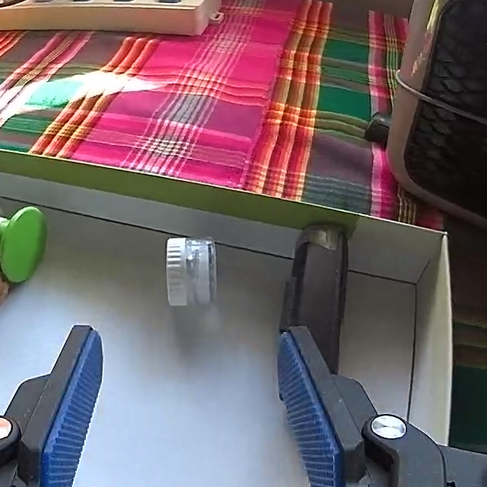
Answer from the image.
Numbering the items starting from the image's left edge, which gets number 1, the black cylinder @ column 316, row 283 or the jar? The jar.
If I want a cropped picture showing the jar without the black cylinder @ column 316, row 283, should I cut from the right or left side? Right.
